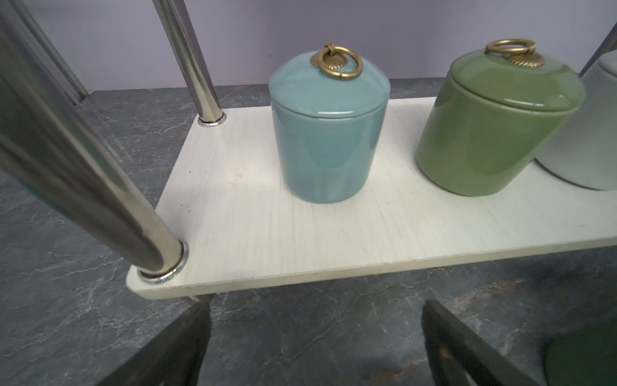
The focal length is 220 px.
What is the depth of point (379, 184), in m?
0.18
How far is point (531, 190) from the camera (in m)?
0.18
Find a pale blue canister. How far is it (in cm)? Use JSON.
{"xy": [328, 134], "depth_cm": 12.2}
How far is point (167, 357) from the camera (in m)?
0.07
